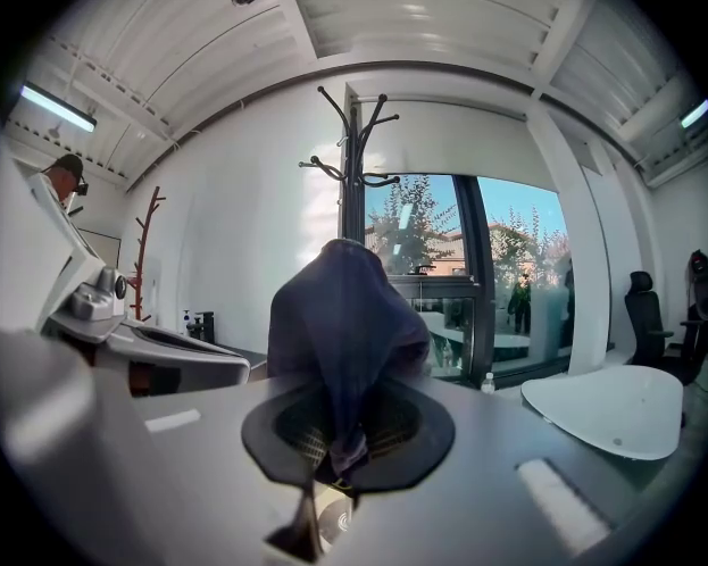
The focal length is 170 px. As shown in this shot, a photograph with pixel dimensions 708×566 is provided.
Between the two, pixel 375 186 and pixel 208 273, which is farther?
pixel 208 273

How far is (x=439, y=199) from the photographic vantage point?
957 millimetres

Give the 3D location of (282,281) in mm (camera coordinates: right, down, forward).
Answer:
(-315, -7, 723)

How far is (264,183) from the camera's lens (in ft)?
2.605

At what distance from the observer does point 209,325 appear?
2.387 feet

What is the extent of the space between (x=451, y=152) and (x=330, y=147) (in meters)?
0.742

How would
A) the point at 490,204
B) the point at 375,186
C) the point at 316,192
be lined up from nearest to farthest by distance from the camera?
1. the point at 375,186
2. the point at 316,192
3. the point at 490,204

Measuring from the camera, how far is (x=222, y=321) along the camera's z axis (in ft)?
2.501

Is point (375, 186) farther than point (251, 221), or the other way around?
point (251, 221)

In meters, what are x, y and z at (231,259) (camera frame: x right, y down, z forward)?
(-0.641, -0.121, 0.782)

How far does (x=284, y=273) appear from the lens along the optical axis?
724 mm

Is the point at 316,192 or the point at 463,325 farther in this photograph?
the point at 463,325

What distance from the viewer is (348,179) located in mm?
434

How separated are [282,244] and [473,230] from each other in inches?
41.18

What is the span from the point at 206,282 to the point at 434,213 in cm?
141.4

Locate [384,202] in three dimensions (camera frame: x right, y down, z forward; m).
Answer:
(0.191, -0.500, 1.004)

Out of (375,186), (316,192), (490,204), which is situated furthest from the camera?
(490,204)

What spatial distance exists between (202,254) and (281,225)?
578 mm

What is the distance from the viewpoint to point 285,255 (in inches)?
28.80

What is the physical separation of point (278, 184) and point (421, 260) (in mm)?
881

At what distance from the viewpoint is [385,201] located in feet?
3.295

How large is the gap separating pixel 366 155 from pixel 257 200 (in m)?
0.689

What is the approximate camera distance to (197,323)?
0.715 m
